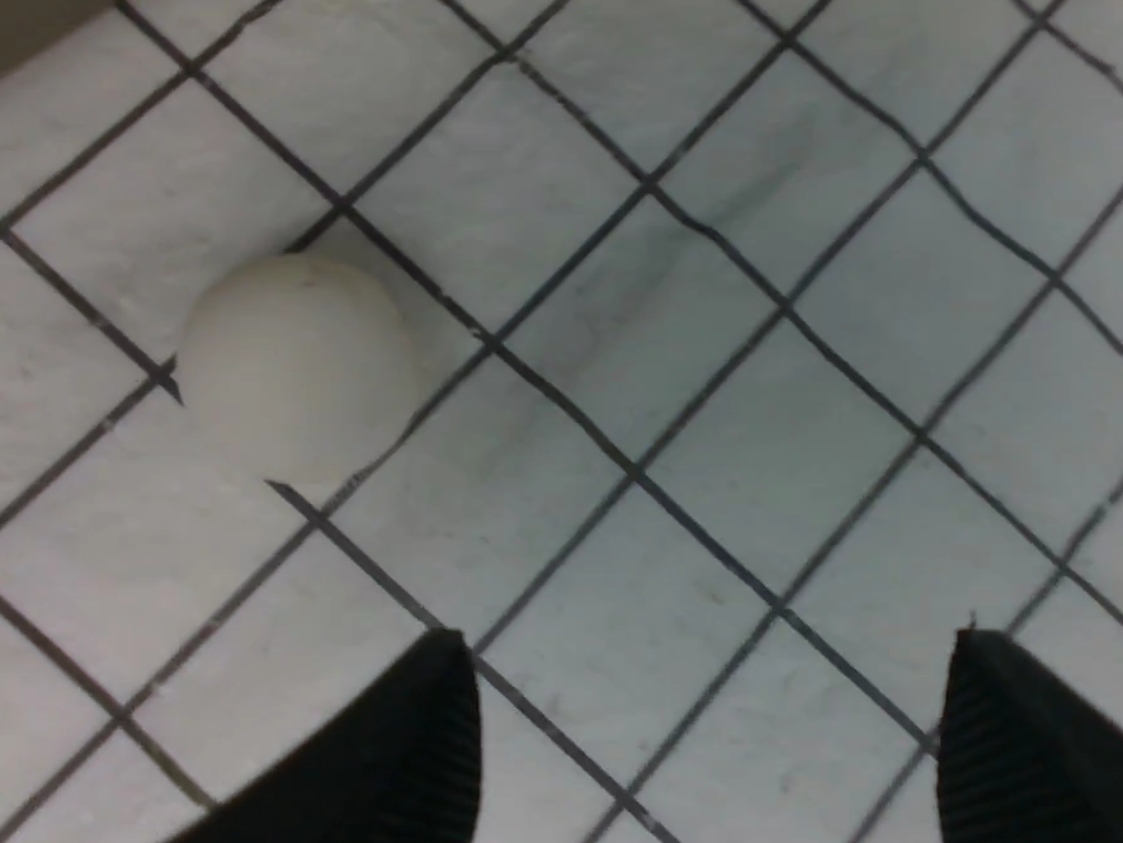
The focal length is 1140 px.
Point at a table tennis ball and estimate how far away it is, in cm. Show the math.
Pixel: (300, 372)
Edges: (234, 271), (364, 465)
Size in the image = √((364 − 234)² + (465 − 271)²) = 234 px
True size ≈ 4.0 cm
Distance = focal length × true size ÷ size in the image = 1140 × 4.0 ÷ 234 = 19.5 cm
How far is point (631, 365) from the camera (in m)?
0.24
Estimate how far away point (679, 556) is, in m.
0.23
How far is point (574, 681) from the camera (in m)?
0.22
